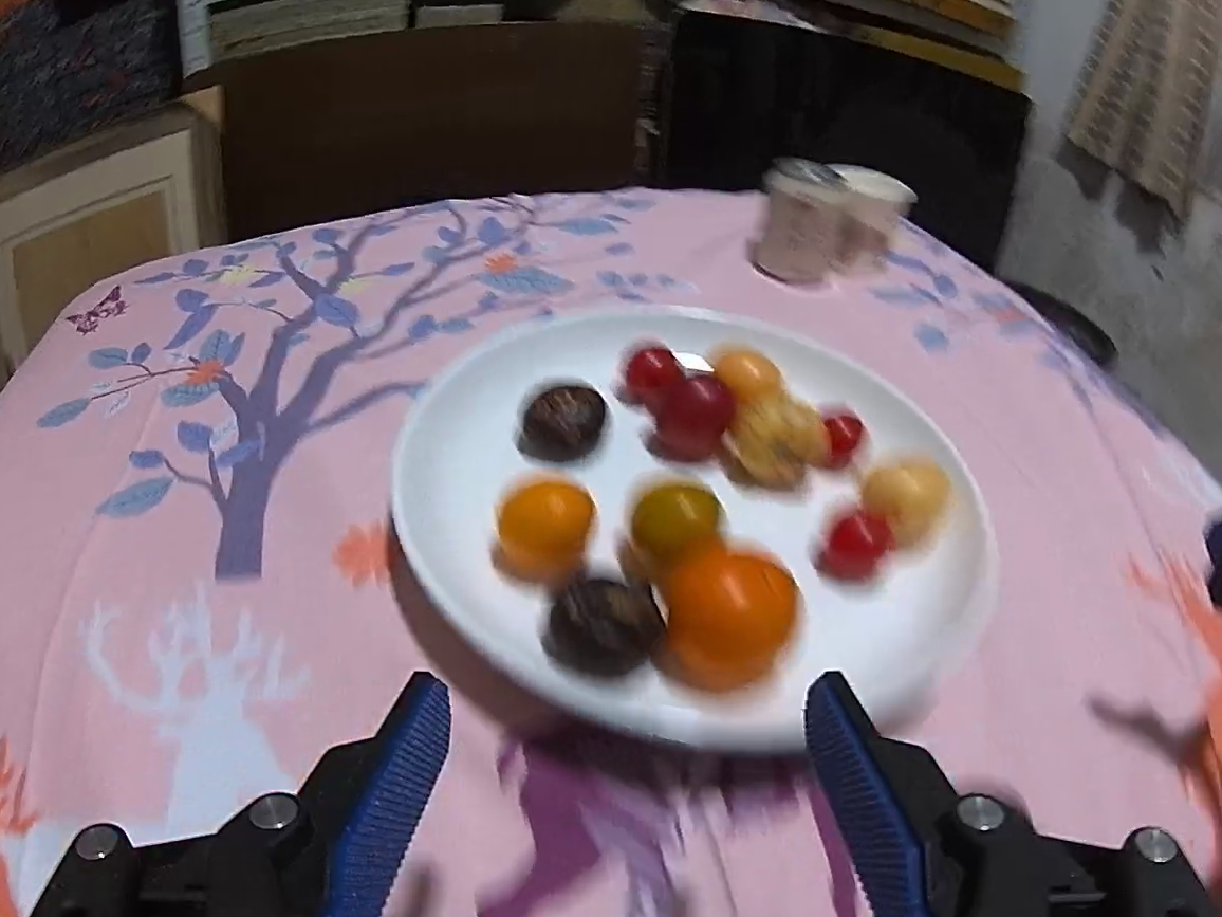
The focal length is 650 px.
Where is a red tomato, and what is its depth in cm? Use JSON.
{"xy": [861, 537], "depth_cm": 24.8}
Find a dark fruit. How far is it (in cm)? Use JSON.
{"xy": [603, 624], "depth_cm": 20.5}
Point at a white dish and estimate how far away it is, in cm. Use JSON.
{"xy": [890, 634], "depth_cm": 24.0}
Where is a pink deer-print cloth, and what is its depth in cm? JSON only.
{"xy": [162, 585], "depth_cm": 22.8}
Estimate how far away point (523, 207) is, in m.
0.524
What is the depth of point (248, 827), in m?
0.067
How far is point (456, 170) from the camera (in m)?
1.095
